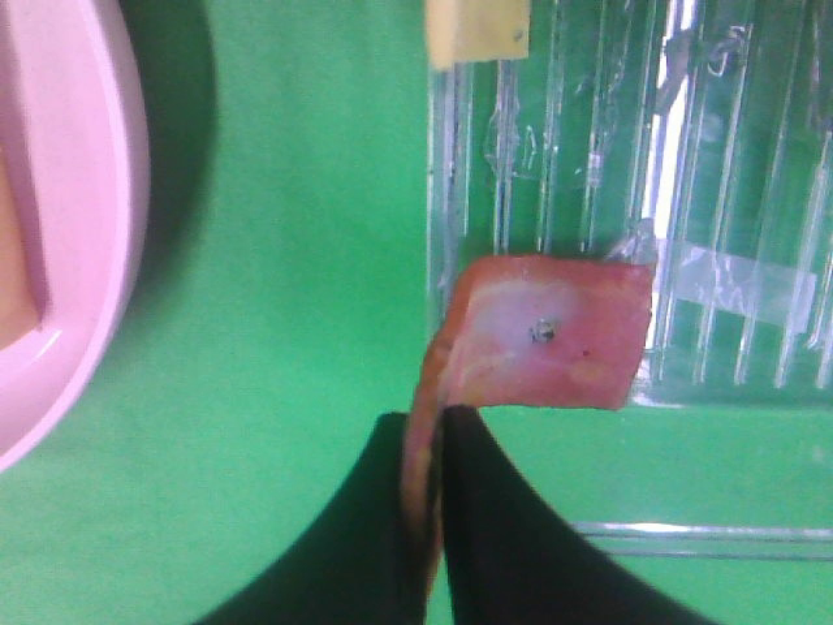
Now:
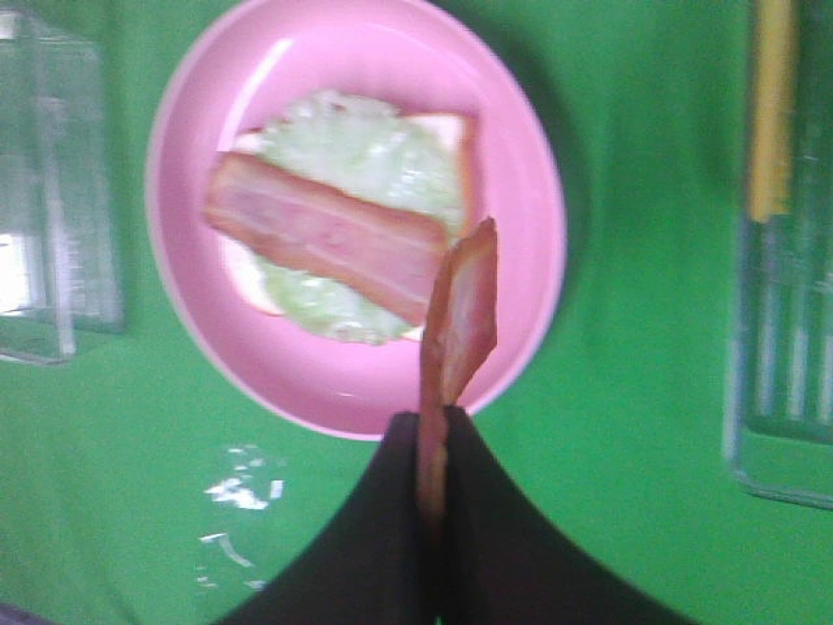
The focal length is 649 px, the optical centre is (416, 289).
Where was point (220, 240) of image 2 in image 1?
out of view
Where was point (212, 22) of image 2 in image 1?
out of view
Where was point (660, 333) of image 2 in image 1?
[347, 268]
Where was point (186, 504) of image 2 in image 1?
out of view
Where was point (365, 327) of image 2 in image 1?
out of view
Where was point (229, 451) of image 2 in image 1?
out of view
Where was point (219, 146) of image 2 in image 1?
out of view
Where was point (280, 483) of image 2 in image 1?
out of view
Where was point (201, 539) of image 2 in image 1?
out of view
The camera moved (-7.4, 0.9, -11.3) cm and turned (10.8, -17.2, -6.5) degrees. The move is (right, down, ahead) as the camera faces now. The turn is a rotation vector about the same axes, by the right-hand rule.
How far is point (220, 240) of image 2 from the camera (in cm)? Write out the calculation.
Match in image 1: out of view, so can't triangulate
Estimated depth ≈ 33.3 cm
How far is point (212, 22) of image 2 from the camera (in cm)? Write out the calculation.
Match in image 1: out of view, so can't triangulate
Estimated depth ≈ 34.2 cm
